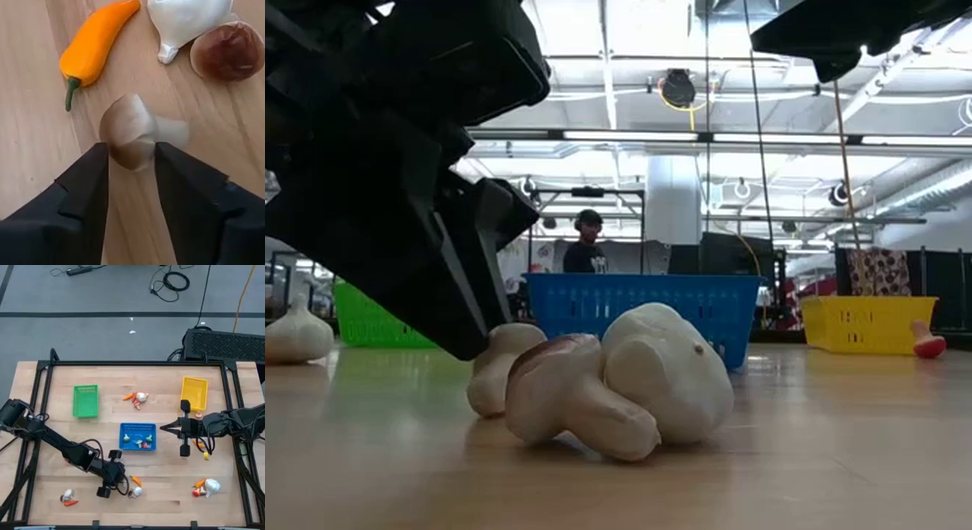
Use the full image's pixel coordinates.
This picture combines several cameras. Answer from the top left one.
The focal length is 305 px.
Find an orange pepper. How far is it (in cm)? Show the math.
Pixel: (93, 35)
Edges: (74, 36), (107, 58)
Apparent size = √((107 - 74)² + (58 - 36)²) = 40 px
Real size ≈ 1.7 cm
Depth = focal length · real size / apparent size = 305 · 1.7 / 40 = 13.0 cm
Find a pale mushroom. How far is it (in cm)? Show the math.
Pixel: (131, 130)
Edges: (123, 167), (154, 114)
Apparent size = √((154 - 123)² + (167 - 114)²) = 61 px
Real size ≈ 2.3 cm
Depth = focal length · real size / apparent size = 305 · 2.3 / 61 = 11.5 cm
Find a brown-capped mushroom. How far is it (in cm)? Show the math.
Pixel: (228, 50)
Edges: (215, 28), (241, 80)
Apparent size = √((241 - 215)² + (80 - 28)²) = 58 px
Real size ≈ 2.4 cm
Depth = focal length · real size / apparent size = 305 · 2.4 / 58 = 12.6 cm
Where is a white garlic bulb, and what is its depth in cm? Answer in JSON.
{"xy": [186, 1], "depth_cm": 11.6}
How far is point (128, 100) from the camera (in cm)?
11.7
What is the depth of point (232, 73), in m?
0.123
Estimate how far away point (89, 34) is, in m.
0.129
